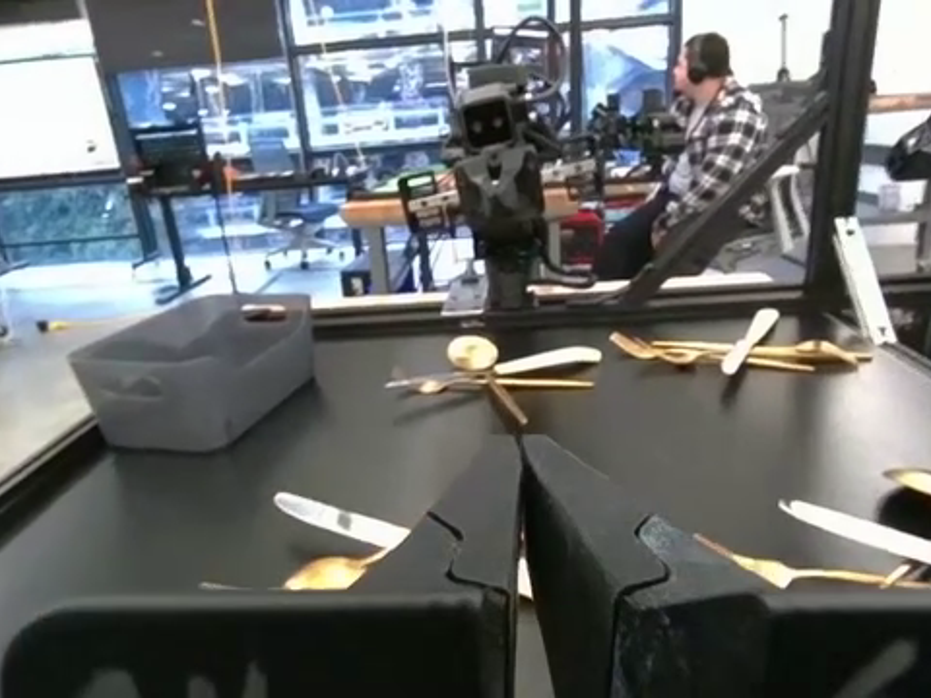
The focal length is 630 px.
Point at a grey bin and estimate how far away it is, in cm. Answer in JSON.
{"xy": [185, 377], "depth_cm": 48.2}
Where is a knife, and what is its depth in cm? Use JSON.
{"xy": [856, 530], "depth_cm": 34.0}
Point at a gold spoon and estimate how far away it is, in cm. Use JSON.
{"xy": [922, 481], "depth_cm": 36.5}
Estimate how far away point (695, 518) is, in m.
0.377
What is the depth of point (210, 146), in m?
4.130
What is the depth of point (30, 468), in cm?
47.1
